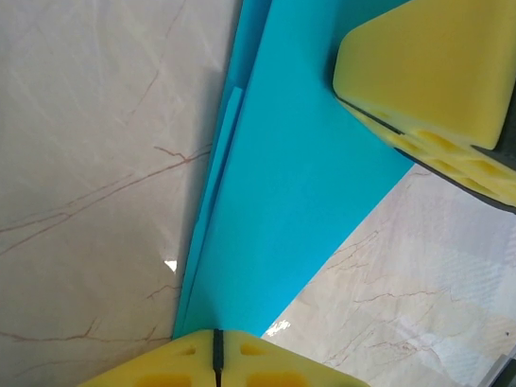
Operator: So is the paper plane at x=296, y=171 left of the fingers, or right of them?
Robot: right
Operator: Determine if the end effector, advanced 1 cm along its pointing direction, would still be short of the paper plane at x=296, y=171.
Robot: Yes
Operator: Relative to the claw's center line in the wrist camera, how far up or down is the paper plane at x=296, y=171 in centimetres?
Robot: 3.8 up
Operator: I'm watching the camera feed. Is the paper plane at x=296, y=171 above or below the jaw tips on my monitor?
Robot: Above
